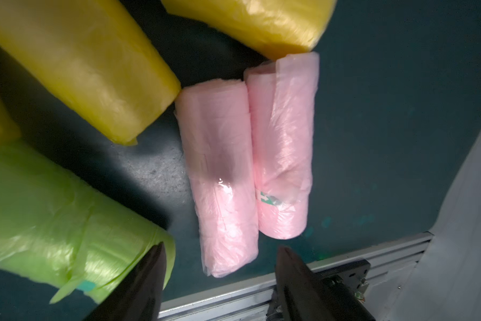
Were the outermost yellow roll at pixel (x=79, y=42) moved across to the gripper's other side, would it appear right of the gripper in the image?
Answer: yes
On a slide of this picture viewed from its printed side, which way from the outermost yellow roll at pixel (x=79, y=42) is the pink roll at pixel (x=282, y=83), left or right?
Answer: right
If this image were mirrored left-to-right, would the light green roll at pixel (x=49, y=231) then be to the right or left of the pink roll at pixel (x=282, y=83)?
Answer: right
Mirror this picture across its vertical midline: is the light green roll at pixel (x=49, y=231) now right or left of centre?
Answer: right
